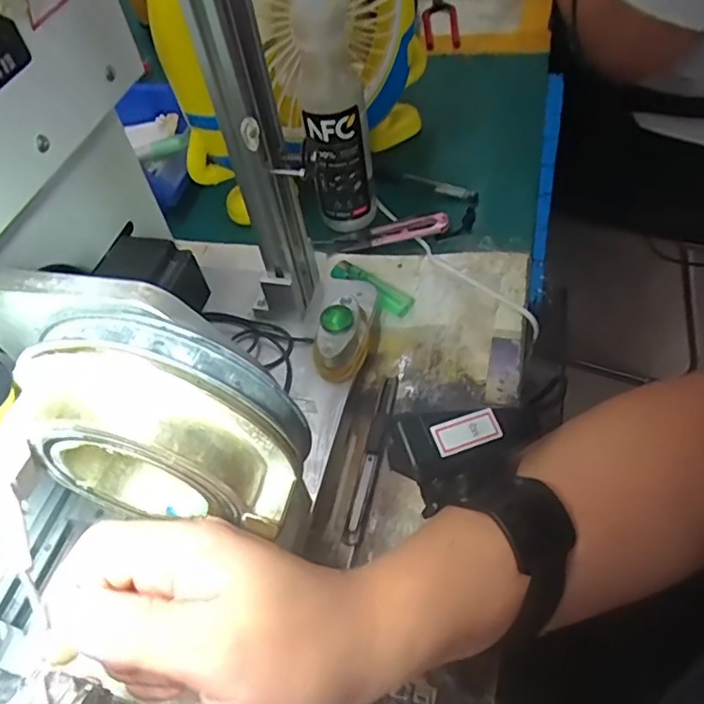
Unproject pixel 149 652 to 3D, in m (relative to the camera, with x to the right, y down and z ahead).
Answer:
(-0.069, 0.102, 0.197)

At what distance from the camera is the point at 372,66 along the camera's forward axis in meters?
0.513

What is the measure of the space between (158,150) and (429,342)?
330 mm

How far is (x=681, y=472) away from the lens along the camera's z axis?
0.279m

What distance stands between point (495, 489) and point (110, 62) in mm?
312

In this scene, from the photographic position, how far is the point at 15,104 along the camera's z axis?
0.887 feet

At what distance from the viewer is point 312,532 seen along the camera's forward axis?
0.353 metres

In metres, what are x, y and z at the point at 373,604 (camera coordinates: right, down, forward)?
(0.008, 0.099, 0.226)

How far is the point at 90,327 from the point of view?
20.9 centimetres

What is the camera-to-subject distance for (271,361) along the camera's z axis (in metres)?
0.423

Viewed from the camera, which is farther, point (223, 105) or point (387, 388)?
point (387, 388)

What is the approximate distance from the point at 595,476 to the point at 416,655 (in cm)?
12.3

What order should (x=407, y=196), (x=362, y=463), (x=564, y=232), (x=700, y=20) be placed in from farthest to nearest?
(x=564, y=232)
(x=700, y=20)
(x=407, y=196)
(x=362, y=463)

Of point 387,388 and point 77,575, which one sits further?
point 387,388

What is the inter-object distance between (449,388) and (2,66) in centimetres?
31.1

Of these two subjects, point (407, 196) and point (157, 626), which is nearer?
point (157, 626)

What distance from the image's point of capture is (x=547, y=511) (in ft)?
0.880

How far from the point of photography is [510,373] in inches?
15.94

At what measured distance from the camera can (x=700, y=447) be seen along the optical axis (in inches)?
11.06

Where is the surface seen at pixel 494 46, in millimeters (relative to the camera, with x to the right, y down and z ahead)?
(186, -399, 753)

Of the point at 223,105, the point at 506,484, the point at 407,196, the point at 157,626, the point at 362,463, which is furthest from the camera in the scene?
the point at 407,196

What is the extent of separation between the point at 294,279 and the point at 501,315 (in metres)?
0.156

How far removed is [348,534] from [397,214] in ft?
0.988
